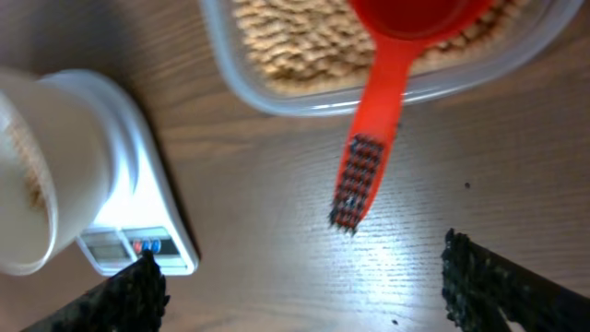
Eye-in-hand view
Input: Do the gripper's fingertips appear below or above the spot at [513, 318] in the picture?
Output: The gripper's fingertips appear above the spot at [513, 318] in the picture.
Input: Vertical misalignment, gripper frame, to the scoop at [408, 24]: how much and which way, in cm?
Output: Go 7.3 cm up.
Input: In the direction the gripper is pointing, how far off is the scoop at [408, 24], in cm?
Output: 8.3 cm forward.
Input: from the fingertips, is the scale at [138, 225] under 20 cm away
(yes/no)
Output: No
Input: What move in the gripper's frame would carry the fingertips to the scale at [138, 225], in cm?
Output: Go 15.8 cm left, 11.2 cm down and 17.8 cm forward.
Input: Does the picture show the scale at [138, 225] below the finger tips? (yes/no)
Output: No.
